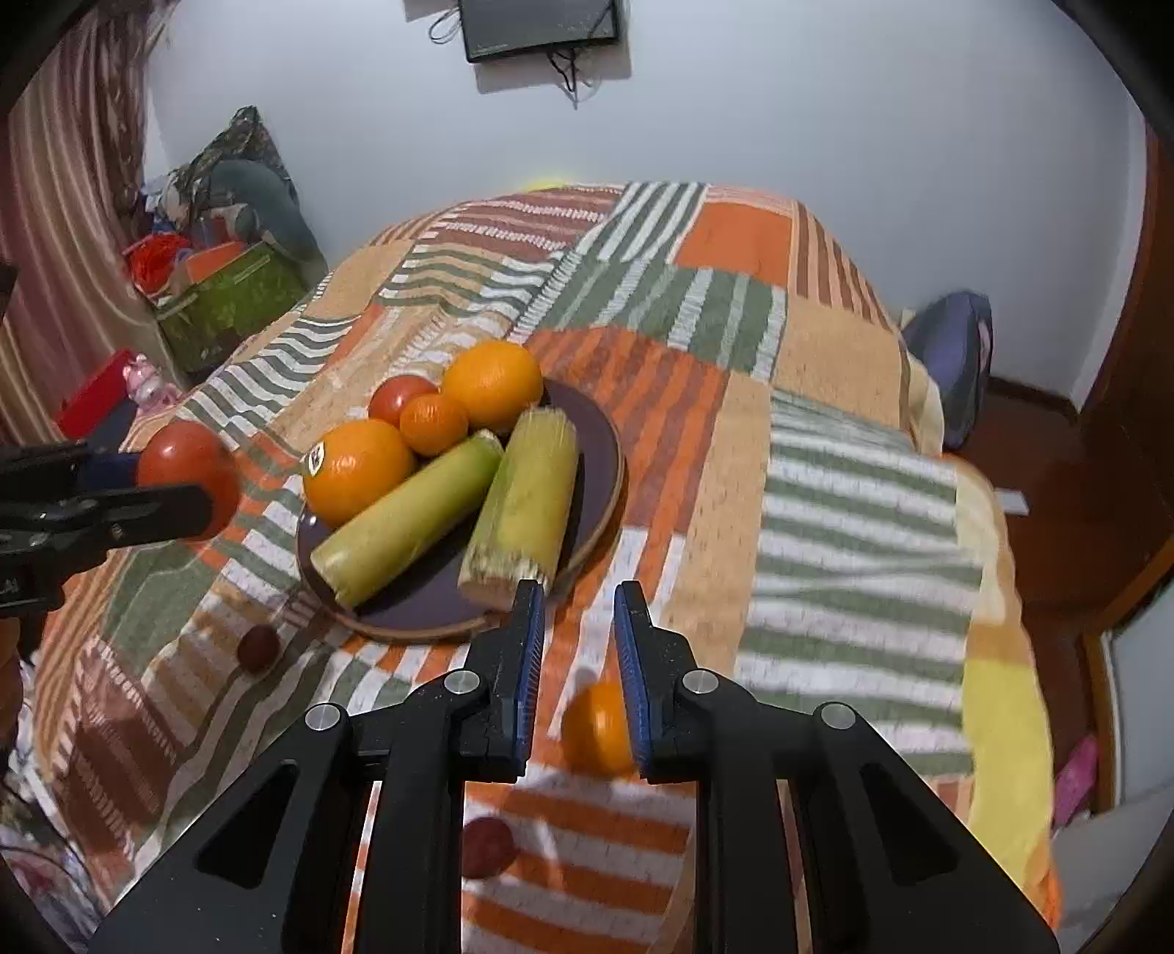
Width of the small orange at column 434, row 422 please.

about 3.5 centimeters

Which is further into the scene, the small orange at column 434, row 422 or the dark plate?

the small orange

Which object has the greater depth, the big red tomato at column 185, row 452 or the striped patchwork blanket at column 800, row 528?

the striped patchwork blanket

